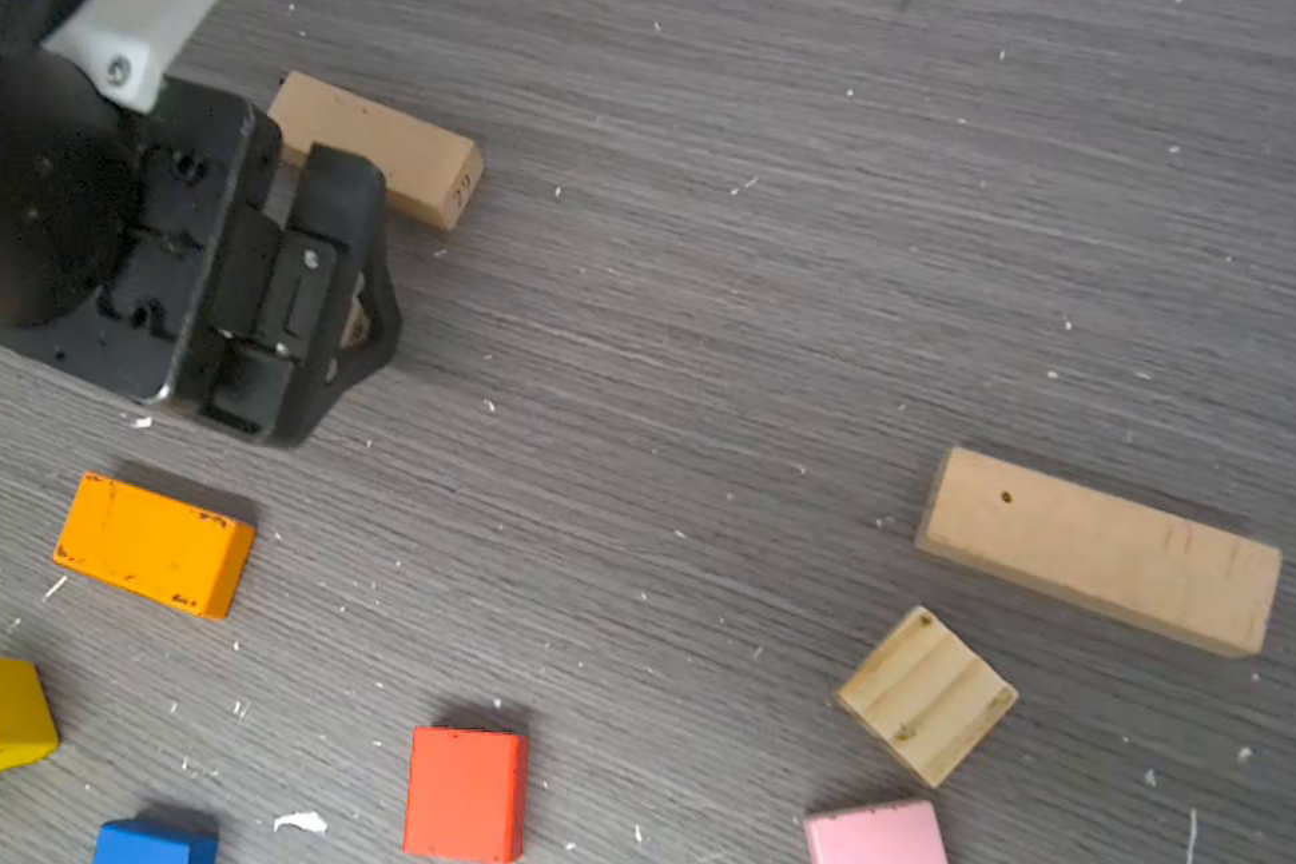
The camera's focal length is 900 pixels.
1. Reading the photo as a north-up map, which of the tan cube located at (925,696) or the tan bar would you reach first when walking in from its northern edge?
The tan bar
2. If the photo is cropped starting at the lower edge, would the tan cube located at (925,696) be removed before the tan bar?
Yes
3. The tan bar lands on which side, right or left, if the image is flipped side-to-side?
Left
